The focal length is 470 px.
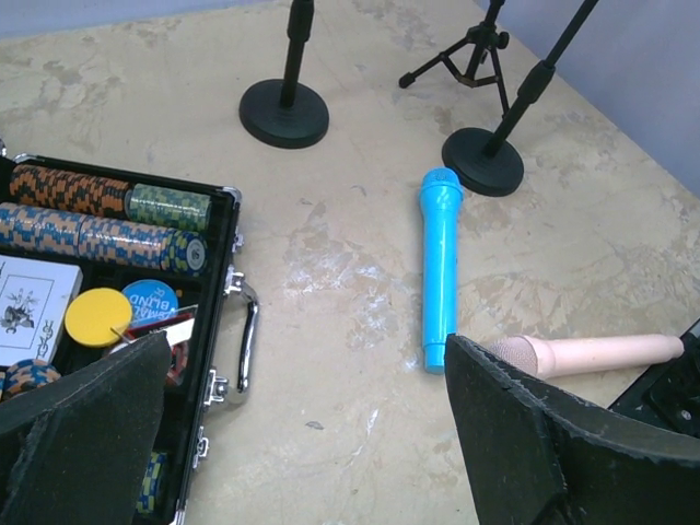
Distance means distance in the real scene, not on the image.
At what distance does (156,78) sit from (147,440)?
0.545m

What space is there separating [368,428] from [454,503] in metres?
0.092

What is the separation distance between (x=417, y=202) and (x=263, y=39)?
329 millimetres

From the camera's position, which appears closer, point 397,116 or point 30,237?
point 30,237

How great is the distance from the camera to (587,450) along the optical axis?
6.9 cm

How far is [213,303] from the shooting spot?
0.385 meters

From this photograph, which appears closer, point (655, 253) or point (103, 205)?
point (103, 205)

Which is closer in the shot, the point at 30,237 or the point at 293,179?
the point at 30,237

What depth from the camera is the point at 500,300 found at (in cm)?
51.2

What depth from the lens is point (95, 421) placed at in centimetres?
9.6

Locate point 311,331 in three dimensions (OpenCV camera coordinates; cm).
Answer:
(-3.6, 6.4, 43.4)

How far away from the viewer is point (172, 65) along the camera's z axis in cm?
58.0

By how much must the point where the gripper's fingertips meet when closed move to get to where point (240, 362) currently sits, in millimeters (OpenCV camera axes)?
(-80, 59, 247)

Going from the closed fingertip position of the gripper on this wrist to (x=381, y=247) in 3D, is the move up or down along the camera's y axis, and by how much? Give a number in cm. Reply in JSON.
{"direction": "up", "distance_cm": 4.1}

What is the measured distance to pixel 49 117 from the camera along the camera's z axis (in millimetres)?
489

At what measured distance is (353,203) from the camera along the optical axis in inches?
20.91

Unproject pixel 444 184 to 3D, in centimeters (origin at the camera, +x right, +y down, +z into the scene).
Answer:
(10.2, -8.5, 51.7)

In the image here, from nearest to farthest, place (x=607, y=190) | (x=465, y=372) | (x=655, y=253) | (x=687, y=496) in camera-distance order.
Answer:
1. (x=687, y=496)
2. (x=465, y=372)
3. (x=655, y=253)
4. (x=607, y=190)

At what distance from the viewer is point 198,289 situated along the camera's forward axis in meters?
0.411

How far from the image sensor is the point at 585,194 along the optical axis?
64.6cm

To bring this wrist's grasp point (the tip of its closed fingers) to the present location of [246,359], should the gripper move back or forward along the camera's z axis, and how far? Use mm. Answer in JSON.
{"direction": "forward", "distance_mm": 247}

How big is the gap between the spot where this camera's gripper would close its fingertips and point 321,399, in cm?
27.2

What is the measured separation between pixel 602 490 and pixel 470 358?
0.191ft

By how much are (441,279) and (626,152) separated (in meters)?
0.457

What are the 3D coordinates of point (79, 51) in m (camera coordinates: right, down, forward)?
(-0.327, -0.254, 0.552)

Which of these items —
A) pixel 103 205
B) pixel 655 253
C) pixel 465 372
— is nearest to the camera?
pixel 465 372

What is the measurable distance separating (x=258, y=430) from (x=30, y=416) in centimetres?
31.6
